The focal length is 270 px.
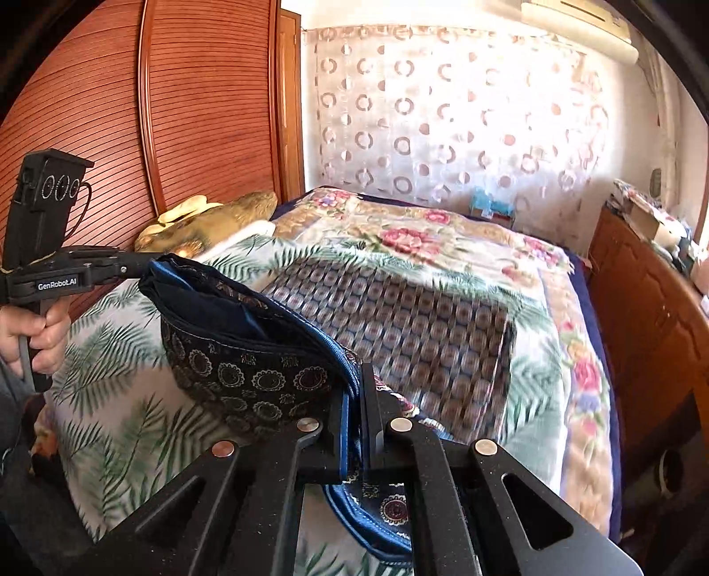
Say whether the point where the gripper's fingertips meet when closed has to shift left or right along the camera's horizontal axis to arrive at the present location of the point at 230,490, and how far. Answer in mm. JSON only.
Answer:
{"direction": "left", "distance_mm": 33}

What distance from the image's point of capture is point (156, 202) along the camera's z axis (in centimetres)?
76.6

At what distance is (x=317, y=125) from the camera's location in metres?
1.967

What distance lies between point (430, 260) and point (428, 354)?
807mm

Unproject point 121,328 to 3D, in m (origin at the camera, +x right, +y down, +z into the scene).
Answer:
(-0.348, 0.036, 0.311)

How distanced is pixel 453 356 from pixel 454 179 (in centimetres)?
192.3

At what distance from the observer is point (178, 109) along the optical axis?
2.205 ft

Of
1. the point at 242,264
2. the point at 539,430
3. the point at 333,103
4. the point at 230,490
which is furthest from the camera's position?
the point at 333,103

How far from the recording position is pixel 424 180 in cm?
188.6

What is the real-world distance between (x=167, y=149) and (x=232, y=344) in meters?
1.025

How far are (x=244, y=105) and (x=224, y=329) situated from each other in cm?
128.5

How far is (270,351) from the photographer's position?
122 mm

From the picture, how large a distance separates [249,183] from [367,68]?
1.357 m

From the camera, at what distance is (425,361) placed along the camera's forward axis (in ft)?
0.775

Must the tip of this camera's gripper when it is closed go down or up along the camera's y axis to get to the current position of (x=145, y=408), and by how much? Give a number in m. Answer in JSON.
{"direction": "down", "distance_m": 0.072}

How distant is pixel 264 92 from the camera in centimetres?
100.1

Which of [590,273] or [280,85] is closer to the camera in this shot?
[280,85]

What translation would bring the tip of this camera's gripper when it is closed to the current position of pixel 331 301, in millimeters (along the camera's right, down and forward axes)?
(-26, -40, 183)

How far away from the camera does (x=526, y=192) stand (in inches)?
61.23

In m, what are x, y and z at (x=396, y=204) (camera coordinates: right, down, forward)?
(0.236, -0.549, 1.451)

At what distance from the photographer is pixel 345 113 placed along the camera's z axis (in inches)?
71.24

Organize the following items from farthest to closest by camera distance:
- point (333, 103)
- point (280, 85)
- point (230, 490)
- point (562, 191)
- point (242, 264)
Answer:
point (333, 103), point (562, 191), point (280, 85), point (242, 264), point (230, 490)

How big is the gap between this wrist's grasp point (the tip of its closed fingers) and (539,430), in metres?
0.189

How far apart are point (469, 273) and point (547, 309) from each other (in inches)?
12.23

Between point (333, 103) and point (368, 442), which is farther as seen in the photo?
point (333, 103)

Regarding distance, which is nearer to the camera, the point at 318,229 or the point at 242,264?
the point at 242,264

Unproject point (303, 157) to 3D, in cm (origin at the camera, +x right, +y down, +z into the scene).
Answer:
(-43.7, -128.6, 218.2)
